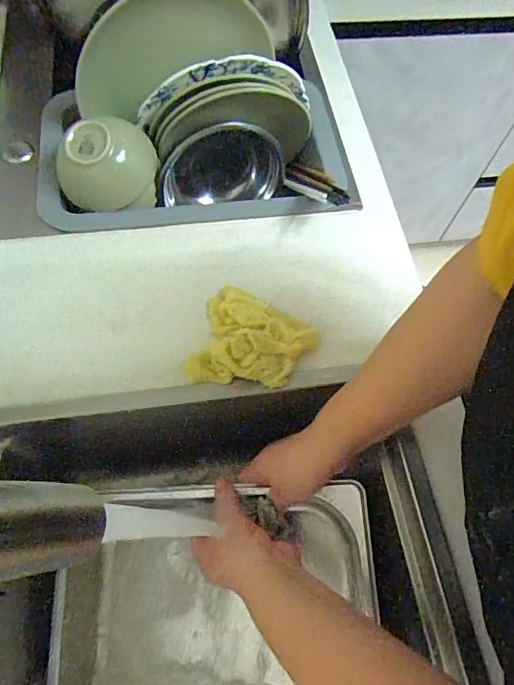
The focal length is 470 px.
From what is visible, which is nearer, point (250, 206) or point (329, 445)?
point (329, 445)

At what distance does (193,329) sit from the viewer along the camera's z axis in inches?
19.29

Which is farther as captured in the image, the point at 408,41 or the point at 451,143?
the point at 451,143

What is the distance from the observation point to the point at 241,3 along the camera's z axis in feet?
1.68

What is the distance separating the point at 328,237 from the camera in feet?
1.83

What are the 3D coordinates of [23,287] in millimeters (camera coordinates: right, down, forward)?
(-254, -61, 506)

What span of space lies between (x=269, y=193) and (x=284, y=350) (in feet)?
0.91

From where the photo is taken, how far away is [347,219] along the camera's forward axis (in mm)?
570

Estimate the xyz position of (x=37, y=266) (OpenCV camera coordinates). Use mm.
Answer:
(-243, -84, 515)

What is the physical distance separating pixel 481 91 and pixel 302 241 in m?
0.76

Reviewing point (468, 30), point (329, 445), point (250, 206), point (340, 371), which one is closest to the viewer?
point (329, 445)

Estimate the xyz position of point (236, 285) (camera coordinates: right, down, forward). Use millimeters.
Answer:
(-23, -63, 511)

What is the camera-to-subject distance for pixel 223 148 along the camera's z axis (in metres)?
0.59

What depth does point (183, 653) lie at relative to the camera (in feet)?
1.63

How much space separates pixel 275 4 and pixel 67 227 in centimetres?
40.3

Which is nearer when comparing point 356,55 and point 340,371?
point 340,371

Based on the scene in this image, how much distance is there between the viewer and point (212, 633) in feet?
1.63

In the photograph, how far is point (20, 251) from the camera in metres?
0.52

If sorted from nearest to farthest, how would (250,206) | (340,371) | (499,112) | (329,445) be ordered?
(329,445) < (340,371) < (250,206) < (499,112)

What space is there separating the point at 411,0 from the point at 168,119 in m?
0.53

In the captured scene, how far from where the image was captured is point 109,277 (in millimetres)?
512

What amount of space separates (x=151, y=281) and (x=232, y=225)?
0.12 metres

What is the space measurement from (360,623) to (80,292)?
1.326 feet
